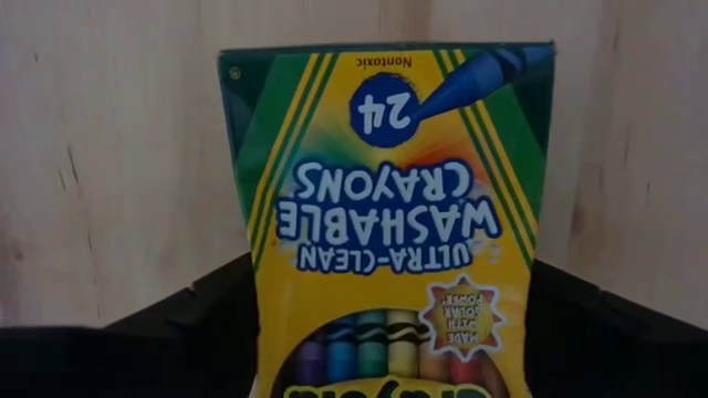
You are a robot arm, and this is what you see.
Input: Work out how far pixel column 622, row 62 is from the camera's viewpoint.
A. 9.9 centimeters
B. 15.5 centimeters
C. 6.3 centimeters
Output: A
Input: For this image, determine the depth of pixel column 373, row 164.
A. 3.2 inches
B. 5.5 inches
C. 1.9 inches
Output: A
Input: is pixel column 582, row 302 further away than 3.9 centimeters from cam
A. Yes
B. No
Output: A
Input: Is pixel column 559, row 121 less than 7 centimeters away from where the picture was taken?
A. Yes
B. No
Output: B
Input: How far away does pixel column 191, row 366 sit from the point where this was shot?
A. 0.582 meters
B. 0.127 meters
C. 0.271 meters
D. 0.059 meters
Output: D
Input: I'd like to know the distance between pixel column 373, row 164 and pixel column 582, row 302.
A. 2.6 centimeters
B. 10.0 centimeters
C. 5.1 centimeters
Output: C
